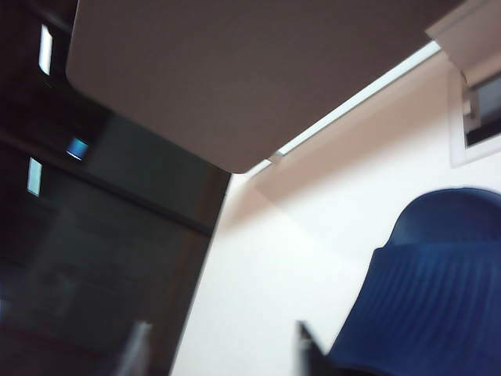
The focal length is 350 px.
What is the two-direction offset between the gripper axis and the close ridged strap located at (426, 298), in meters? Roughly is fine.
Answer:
Go 0.09 meters right and 0.06 meters down.
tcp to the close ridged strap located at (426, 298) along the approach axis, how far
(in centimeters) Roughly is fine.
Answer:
Still 6 centimeters.
